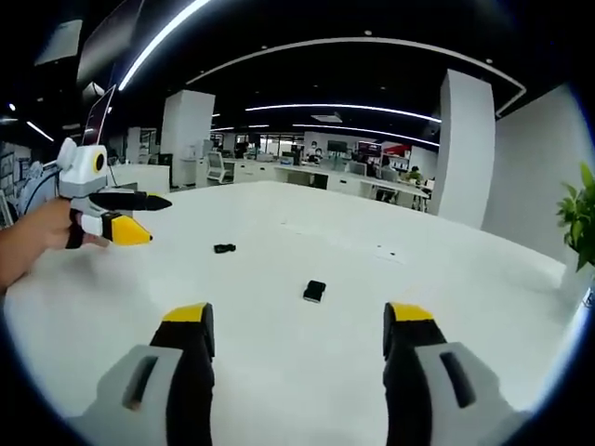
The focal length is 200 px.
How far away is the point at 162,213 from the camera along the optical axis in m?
0.415

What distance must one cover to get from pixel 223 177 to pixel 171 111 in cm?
284.3

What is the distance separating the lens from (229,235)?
0.347 metres

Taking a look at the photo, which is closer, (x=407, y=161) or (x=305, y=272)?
(x=305, y=272)

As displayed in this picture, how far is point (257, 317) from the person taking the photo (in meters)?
0.170

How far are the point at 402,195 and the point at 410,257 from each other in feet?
13.071

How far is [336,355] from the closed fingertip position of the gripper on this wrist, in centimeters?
6.0

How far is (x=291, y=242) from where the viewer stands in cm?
35.0

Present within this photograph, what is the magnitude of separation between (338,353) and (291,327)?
0.165ft

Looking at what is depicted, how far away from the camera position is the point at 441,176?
1.959m

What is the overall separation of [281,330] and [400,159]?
5.409 meters

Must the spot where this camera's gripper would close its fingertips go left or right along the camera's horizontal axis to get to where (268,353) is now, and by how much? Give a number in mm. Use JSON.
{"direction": "left", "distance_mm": 34}

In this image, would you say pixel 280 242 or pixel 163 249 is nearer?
pixel 163 249

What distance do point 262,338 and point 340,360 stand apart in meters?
0.069

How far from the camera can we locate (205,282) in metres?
0.208

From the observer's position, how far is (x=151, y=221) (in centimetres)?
35.4

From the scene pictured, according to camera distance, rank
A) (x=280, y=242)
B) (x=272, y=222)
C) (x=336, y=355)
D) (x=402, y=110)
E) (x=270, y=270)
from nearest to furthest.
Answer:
(x=336, y=355) → (x=270, y=270) → (x=280, y=242) → (x=272, y=222) → (x=402, y=110)

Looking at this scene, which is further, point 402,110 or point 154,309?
point 402,110

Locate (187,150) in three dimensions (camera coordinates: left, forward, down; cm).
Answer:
(267.2, 404.2, -176.3)

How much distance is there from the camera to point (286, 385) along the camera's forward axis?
103 millimetres

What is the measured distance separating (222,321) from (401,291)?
0.722ft

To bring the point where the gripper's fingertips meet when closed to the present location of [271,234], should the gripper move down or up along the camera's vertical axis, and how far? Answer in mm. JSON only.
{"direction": "up", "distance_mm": 31}

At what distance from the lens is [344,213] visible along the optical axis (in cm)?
60.7

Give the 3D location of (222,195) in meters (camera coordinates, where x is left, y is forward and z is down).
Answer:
(0.266, 0.669, -0.095)

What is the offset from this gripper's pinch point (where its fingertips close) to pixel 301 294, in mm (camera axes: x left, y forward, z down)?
(5, 86, 27)

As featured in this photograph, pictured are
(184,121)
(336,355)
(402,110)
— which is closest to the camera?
(336,355)

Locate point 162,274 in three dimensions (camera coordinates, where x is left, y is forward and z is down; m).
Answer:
(0.170, 0.200, 0.067)
